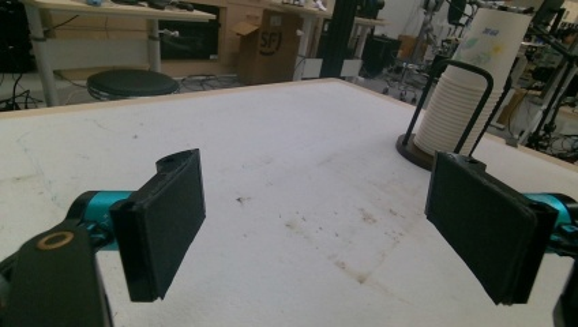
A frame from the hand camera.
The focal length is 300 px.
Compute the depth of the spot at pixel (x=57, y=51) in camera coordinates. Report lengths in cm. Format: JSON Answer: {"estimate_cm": 145.4}
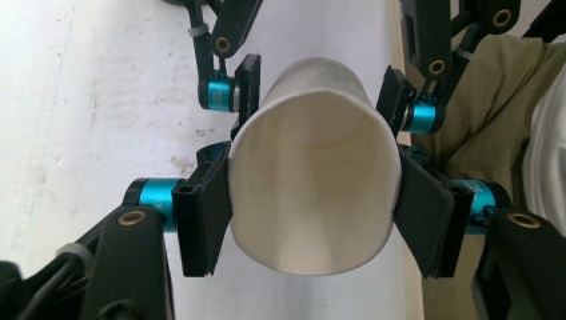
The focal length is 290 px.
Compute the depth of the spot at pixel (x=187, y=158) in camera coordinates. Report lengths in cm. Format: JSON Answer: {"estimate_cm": 24.2}
